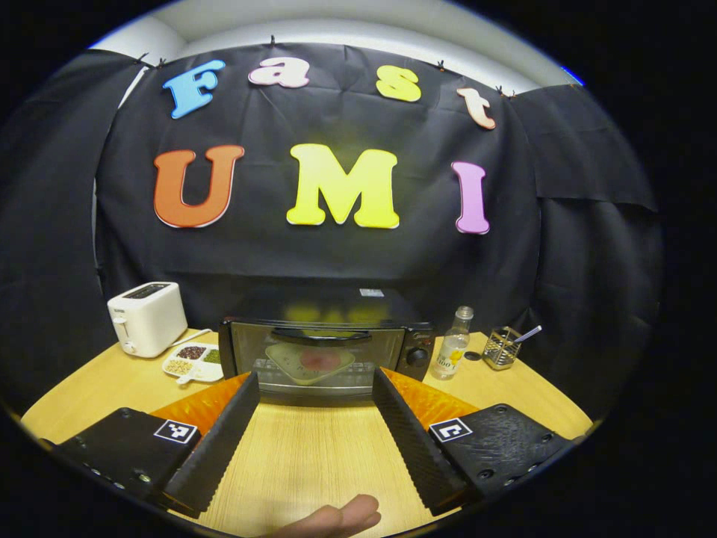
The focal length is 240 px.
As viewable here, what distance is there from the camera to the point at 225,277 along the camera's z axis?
58.0cm

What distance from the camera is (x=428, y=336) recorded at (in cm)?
32.8

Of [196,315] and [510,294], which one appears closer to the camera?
[196,315]

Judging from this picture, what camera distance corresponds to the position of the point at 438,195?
2.264ft

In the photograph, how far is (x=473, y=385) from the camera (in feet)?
1.358

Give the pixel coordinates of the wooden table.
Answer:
[305,463]

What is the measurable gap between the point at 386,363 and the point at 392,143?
2.283 ft

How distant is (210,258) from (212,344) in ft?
0.881

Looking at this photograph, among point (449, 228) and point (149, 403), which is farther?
point (449, 228)

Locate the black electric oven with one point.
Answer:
(324, 345)

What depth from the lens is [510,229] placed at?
0.748 m

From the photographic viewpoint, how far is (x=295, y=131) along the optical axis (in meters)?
0.583

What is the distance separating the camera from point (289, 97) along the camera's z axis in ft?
1.811

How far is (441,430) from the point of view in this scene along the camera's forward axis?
6.7 cm

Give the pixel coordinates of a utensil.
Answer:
(528, 335)

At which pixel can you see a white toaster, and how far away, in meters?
(148, 317), 0.345 meters

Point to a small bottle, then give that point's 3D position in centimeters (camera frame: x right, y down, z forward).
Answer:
(452, 353), at (19.6, 18.7, 42.5)

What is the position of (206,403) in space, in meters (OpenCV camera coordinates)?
(-0.071, 0.076, 0.082)

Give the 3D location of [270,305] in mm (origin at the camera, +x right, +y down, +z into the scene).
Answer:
(-142, 67, 365)

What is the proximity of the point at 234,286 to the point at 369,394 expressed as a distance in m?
0.472

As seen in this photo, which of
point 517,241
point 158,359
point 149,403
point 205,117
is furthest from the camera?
point 517,241

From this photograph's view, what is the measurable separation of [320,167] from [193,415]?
2.222 feet
